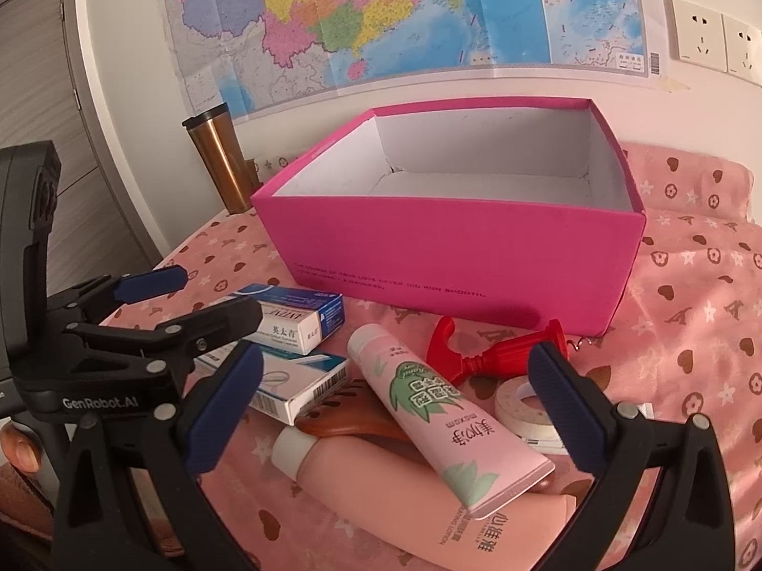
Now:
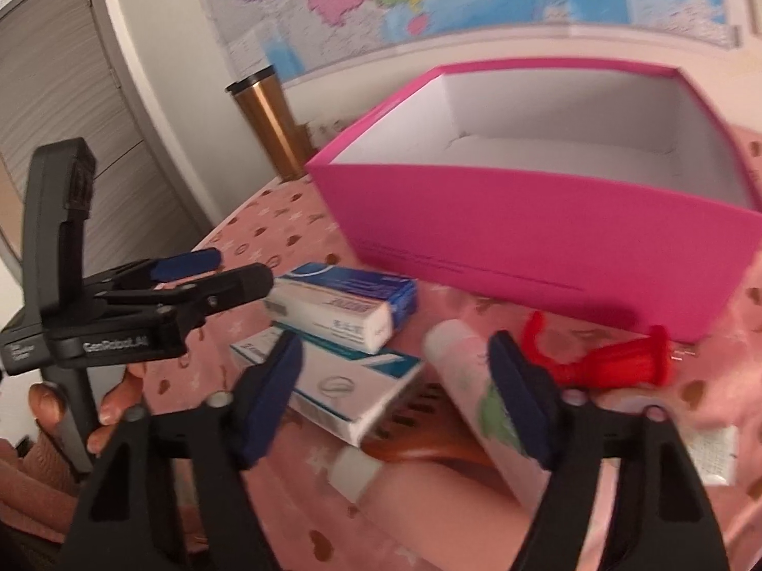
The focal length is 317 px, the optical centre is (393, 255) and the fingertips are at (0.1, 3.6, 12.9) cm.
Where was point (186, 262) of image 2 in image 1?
[148, 282]
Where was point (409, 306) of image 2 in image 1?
[337, 317]
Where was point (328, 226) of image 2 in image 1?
[269, 254]
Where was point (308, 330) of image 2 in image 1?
[252, 338]
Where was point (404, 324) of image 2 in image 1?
[332, 332]
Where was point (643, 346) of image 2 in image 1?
[536, 338]
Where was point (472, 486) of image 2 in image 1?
[393, 459]
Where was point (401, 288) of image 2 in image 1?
[329, 301]
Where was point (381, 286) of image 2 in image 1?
[313, 300]
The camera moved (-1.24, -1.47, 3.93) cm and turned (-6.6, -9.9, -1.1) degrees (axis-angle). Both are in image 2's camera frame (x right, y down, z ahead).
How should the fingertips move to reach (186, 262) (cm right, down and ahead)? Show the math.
In image 1: (148, 282)
Lens distortion: too large to triangulate
Estimated depth ≈ 19.6 cm
Right of the camera ≈ -15.2 cm
Down from the camera ≈ 0.5 cm
Offset = (right, down, depth) − fingertips = (-15.2, 0.5, 19.6) − (0.1, 3.6, 12.9) = (-15.3, -3.1, 6.7) cm
Would the fingertips close on that exact spot? no
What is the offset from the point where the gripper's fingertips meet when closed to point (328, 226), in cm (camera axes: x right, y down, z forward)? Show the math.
In image 1: (269, 254)
Lens distortion: too large to triangulate
Estimated depth ≈ 35.1 cm
Right of the camera = (x − centre x) × depth / focal length = (328 − 393) × 35.1 / 317 = -7.2 cm
Down from the camera = (y − centre y) × depth / focal length = (226 − 255) × 35.1 / 317 = -3.2 cm
Offset = (right, down, depth) − fingertips = (-7.2, -3.2, 35.1) − (0.1, 3.6, 12.9) = (-7.3, -6.8, 22.2) cm
Would the fingertips close on that exact spot? no
